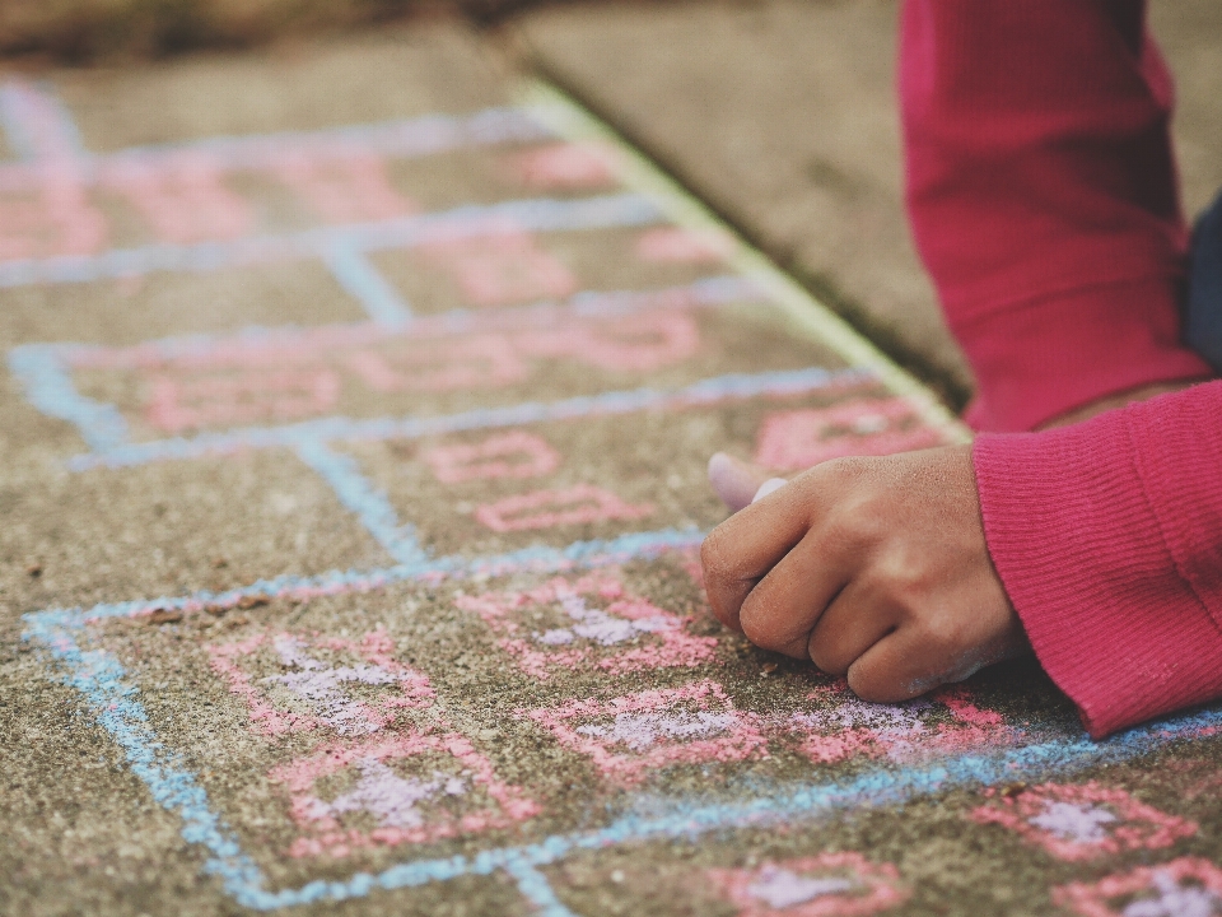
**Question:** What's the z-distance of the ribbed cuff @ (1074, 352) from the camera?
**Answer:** About 713 millimetres from the camera.

